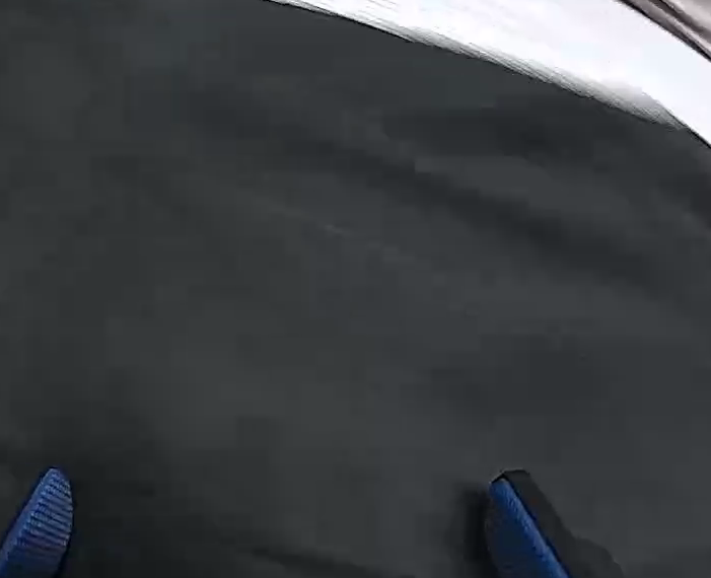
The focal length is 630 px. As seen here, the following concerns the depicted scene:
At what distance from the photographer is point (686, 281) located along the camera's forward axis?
0.183 m

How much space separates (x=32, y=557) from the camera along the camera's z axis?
0.078 metres

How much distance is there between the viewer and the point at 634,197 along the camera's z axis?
20.1 cm

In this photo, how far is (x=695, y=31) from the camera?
59.4cm
